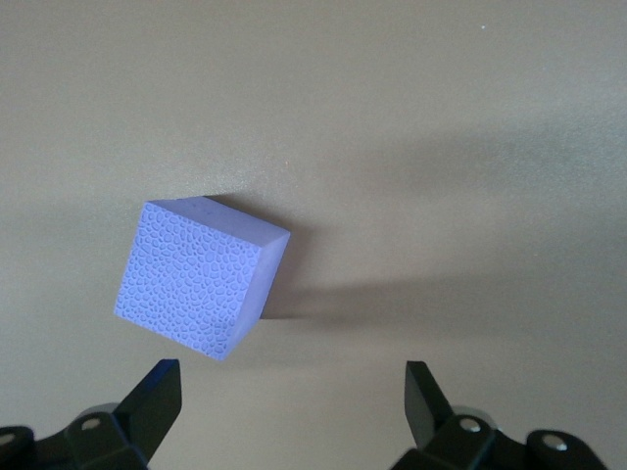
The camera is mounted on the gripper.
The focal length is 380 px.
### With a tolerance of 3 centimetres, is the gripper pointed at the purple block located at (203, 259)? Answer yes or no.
No.

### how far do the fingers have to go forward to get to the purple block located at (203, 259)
About 12 millimetres.

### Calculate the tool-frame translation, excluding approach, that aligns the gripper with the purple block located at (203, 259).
Left by 41 millimetres, up by 52 millimetres.

